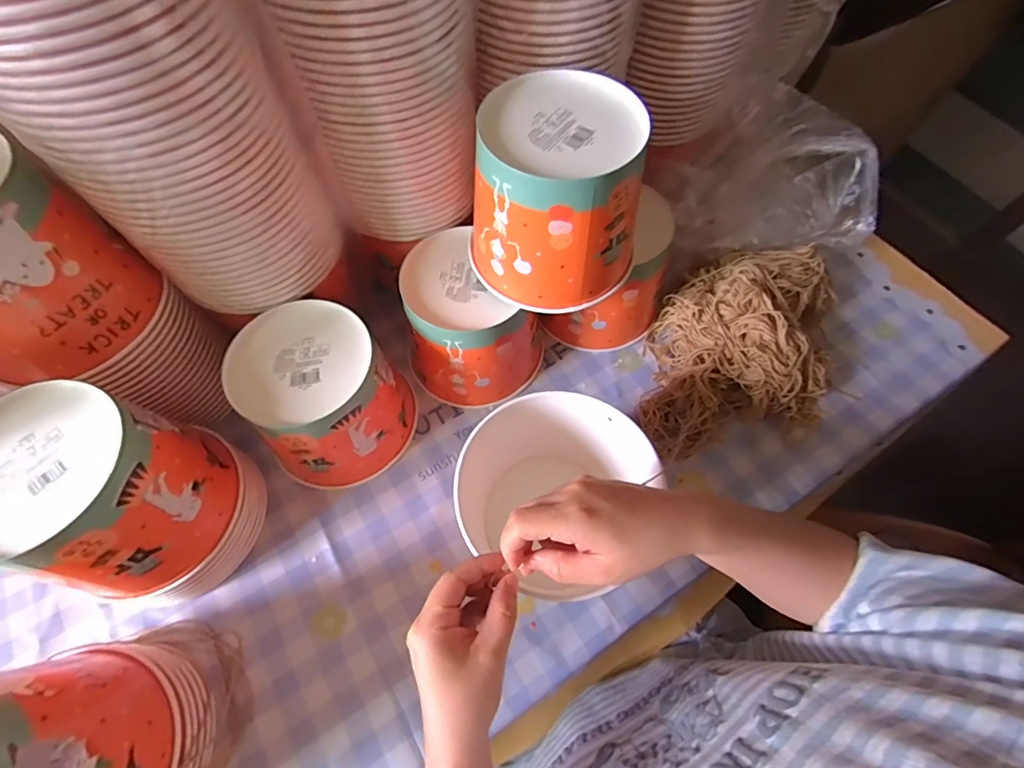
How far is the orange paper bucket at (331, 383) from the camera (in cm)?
48.0
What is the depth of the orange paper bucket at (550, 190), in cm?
41.6
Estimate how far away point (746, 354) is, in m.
0.502
